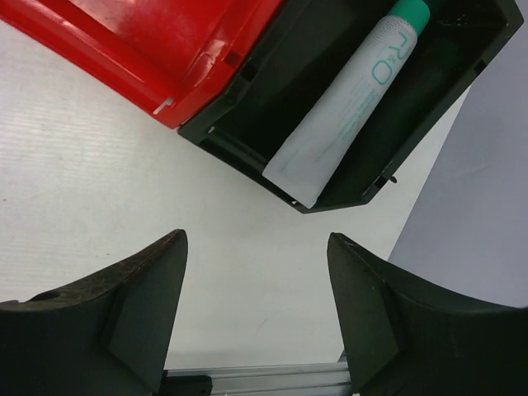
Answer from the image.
Report the distance the red bin near (165, 41) lies ahead of the fingertips along the gripper's heading. Measure in inches. A rough figure will do.
Answer:
approx. 5 inches
Does the white tube near (346, 99) lie left or right of the jaws?
Answer:
right
Relative to where the hand is now, is the red bin near (165, 41) left or right?
Answer:
left
gripper has to go right for the black bin near (272, 82)?
Answer:
yes
